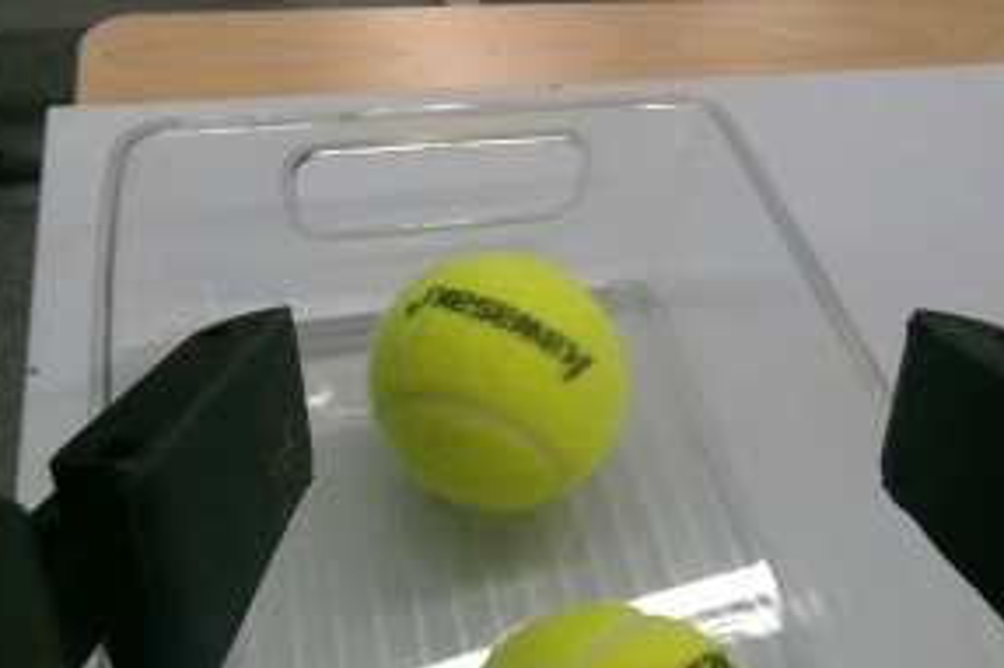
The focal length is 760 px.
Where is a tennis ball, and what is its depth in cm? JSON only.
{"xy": [495, 358], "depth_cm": 16.7}
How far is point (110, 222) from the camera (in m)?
0.161
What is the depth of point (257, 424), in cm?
8.7
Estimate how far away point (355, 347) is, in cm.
24.5
